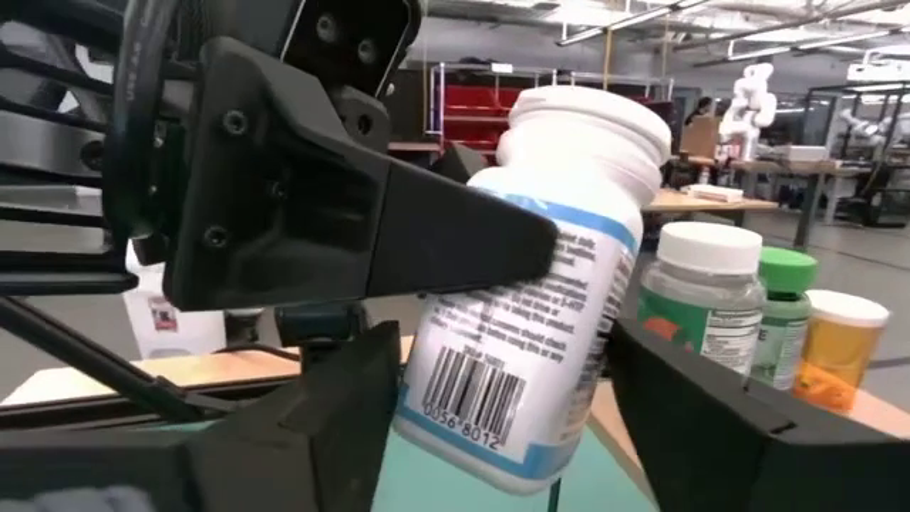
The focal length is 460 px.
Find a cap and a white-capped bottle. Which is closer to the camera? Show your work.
Cap: at (705, 248), depth: about 23.1 cm
White-capped bottle: at (501, 376), depth: about 9.3 cm
Depths: 9.3 < 23.1
Closer: white-capped bottle
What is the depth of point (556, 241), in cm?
9.0
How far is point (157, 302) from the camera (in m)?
2.033
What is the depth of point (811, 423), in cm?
5.9
